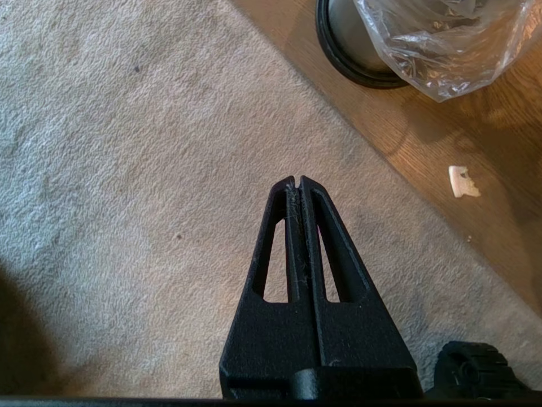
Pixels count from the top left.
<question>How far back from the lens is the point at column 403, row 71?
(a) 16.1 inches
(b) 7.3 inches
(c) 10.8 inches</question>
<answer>a</answer>
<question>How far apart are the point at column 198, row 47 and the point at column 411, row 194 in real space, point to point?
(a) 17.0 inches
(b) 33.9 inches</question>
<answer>a</answer>
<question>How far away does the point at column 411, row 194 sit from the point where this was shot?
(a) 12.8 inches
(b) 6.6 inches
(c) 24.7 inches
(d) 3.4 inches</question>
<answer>c</answer>
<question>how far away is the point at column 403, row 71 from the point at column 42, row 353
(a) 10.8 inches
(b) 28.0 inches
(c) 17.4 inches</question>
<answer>b</answer>
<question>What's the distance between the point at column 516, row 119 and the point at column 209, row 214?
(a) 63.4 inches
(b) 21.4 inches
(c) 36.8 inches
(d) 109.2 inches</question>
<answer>b</answer>
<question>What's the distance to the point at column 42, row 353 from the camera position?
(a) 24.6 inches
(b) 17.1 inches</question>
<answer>a</answer>
